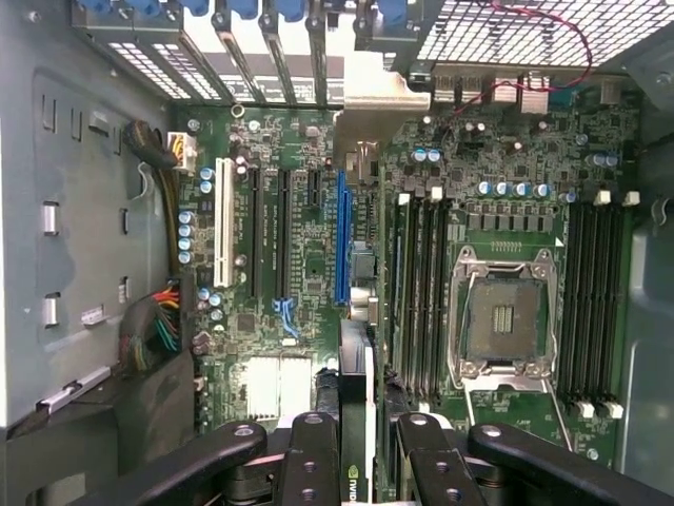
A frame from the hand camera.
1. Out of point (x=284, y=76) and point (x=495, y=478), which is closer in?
Point (x=495, y=478)
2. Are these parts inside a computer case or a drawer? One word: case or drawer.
Case
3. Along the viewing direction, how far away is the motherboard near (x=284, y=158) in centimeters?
28.7 centimeters
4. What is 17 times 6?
17 times 6 is 102.
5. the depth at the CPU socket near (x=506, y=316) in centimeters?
29.4 centimeters
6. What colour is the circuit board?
The circuit board is green.
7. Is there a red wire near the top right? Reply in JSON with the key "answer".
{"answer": "yes"}
